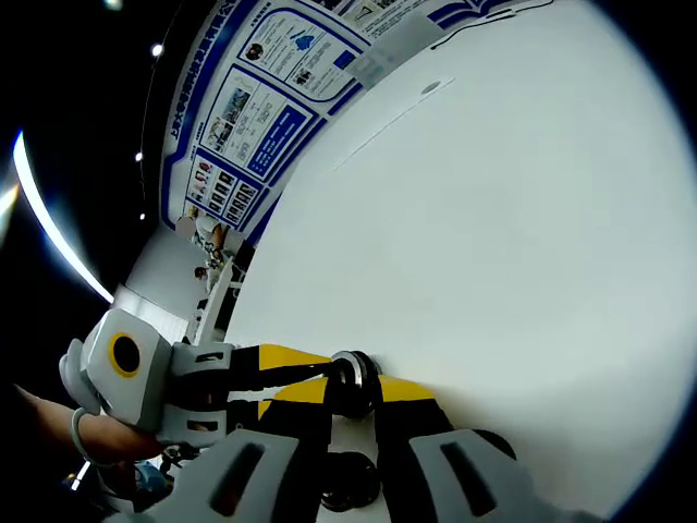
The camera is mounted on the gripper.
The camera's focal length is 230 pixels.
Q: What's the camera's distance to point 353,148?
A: about 411 mm
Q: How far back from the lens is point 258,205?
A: about 2920 mm
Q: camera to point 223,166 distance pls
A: about 2331 mm
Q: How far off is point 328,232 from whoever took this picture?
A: about 302 mm
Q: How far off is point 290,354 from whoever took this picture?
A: about 135 mm
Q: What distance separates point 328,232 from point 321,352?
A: about 165 mm
